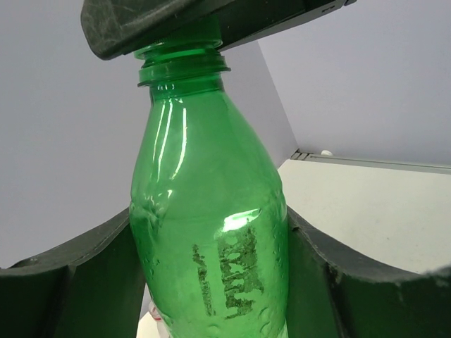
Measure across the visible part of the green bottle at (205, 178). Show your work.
Physical size: about 4.9 cm
Edges: (132, 180), (279, 177)
Apparent size = sqrt((279 - 132)^2 + (180 - 177)^2) = 147 px
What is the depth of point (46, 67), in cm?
55.8
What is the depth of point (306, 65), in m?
0.856
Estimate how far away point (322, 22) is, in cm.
74.7
